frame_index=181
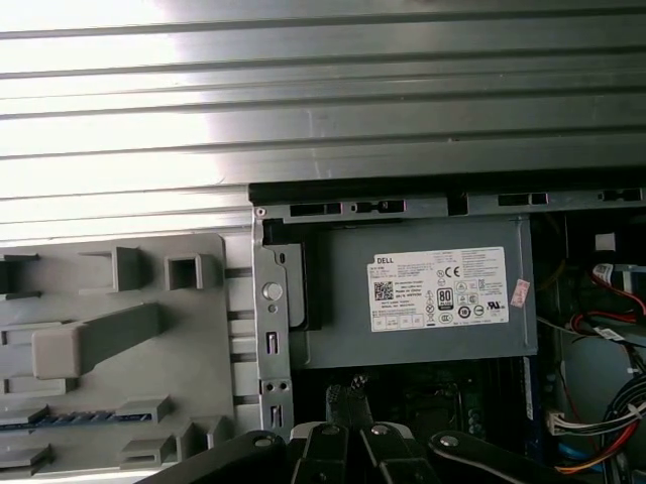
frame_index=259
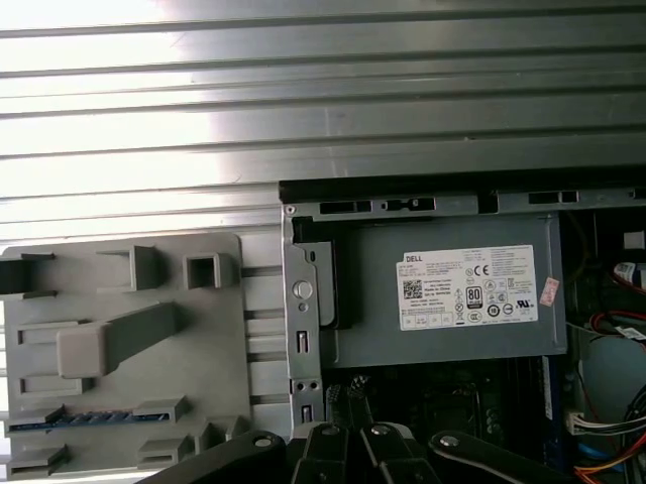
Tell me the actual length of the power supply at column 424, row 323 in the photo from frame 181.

136 mm.

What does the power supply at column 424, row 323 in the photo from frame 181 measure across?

81 mm.

